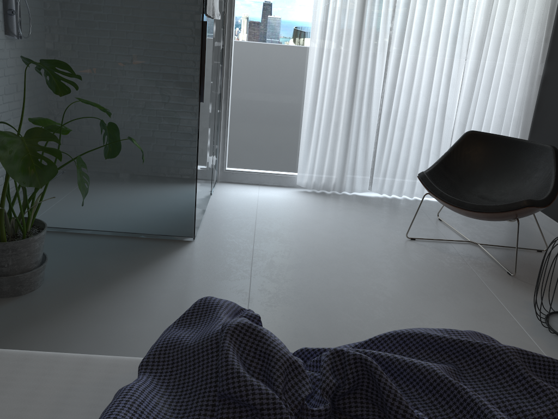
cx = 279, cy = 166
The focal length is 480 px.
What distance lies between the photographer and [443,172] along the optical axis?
3.31 meters

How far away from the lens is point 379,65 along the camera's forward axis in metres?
3.75

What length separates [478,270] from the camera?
2.81 m

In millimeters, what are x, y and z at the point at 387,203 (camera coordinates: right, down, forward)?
(874, 295, 3872)

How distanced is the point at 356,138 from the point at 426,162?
0.62 meters

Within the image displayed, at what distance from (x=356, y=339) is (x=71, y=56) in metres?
2.05

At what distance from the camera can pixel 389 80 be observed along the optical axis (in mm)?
3801

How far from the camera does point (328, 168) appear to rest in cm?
396

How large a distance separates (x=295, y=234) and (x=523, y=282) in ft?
4.44

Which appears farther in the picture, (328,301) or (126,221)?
(126,221)

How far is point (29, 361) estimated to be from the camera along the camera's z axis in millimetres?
1143

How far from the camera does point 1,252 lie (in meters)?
2.08

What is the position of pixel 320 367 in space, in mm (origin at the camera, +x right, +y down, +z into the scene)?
(86, 418, 1002)

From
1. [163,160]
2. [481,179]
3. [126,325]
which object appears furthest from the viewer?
[481,179]

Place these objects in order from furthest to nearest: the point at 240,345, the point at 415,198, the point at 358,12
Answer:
the point at 415,198, the point at 358,12, the point at 240,345

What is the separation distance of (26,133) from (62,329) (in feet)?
2.68

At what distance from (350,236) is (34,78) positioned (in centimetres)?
210

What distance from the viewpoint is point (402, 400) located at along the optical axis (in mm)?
863

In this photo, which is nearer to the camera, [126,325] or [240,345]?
[240,345]

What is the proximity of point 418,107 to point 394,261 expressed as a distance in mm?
1514

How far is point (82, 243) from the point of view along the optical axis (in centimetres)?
274

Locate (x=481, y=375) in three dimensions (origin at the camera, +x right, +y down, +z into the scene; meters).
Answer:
(0.41, 0.43, 0.98)

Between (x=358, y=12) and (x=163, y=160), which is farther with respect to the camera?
(x=358, y=12)
